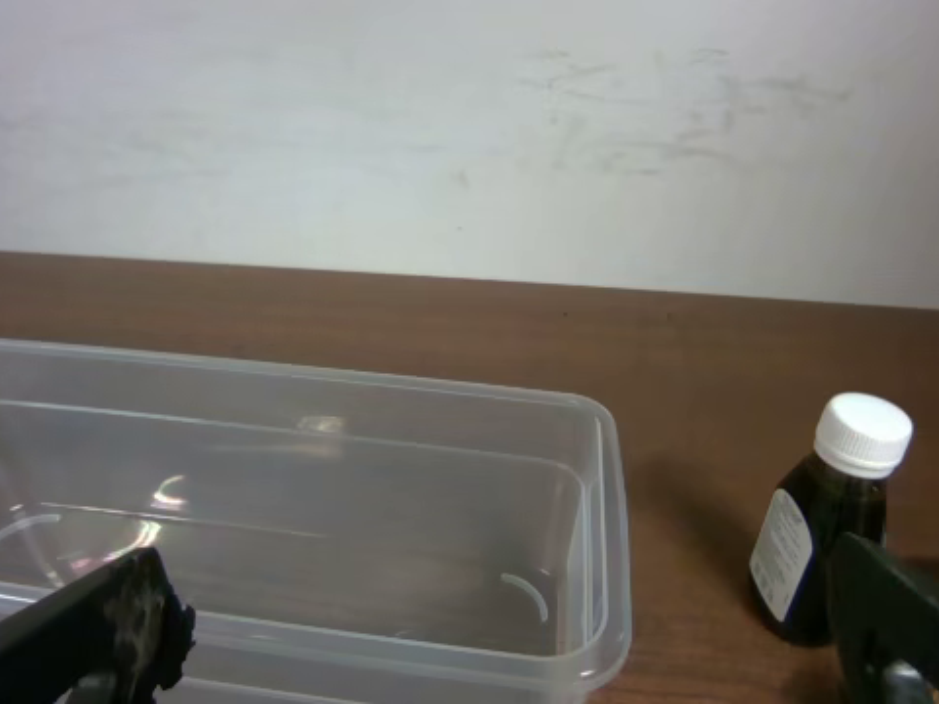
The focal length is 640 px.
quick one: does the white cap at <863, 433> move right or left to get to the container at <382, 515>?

Left.

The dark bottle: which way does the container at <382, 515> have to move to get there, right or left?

Right.

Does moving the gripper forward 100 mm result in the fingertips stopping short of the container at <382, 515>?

Yes.

